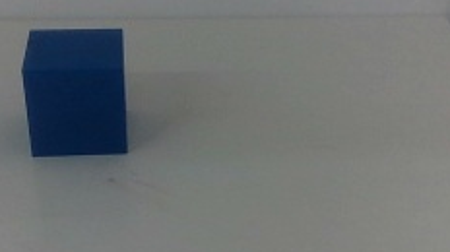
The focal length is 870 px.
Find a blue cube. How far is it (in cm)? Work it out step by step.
Position in the image: (74, 57)
Edge pixels: (71, 30), (76, 154)
Size in the image = sqrt((76 - 71)**2 + (154 - 30)**2) = 124 px
Physical size ~ 6.7 cm
Depth = focal length * physical size / size in the image = 870 * 6.7 / 124 = 47.0 cm
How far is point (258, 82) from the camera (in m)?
0.554
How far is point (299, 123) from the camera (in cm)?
50.8
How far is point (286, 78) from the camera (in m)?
0.560
